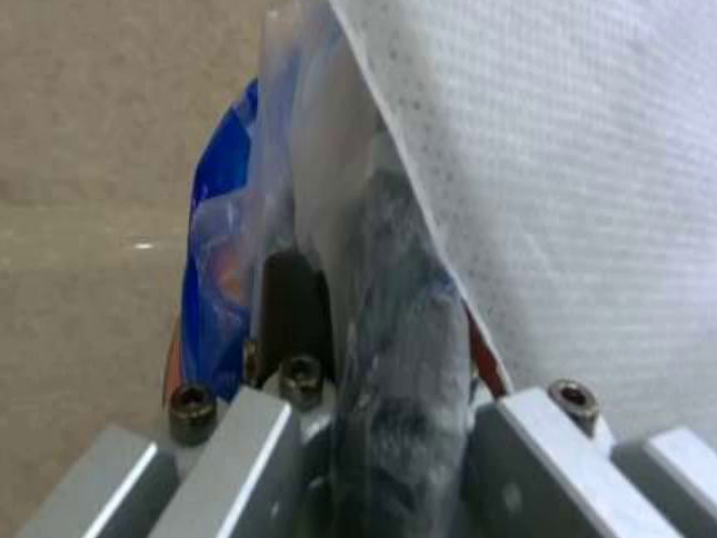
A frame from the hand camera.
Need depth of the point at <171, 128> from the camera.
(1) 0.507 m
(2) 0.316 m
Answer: 1
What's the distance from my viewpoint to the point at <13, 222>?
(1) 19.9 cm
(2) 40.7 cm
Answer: 2
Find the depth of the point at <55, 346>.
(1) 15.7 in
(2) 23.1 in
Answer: 1
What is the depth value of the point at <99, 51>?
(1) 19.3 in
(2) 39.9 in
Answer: 1
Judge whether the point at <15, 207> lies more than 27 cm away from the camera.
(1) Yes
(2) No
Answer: 1
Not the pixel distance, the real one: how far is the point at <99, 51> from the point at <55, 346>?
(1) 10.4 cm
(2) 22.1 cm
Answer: 2
